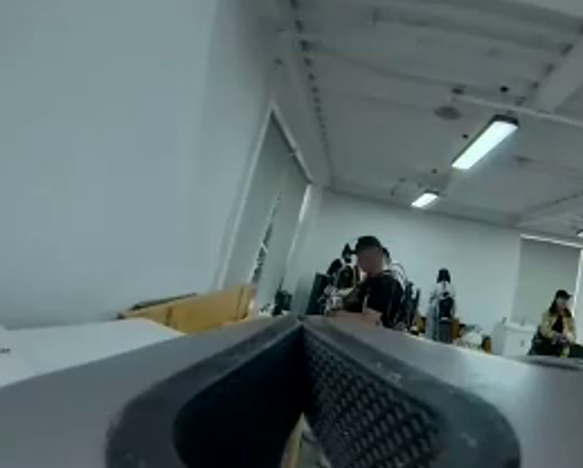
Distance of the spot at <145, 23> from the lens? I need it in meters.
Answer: I'd estimate 0.938 m.
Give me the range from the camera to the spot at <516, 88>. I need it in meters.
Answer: 2.157 m from the camera.
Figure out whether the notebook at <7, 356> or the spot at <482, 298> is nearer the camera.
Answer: The nearer one is the notebook at <7, 356>.
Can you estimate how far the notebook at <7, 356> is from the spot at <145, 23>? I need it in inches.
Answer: Approximately 40.4 in.
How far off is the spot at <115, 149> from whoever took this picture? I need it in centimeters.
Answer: About 104.0 cm.
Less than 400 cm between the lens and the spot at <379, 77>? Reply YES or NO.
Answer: YES
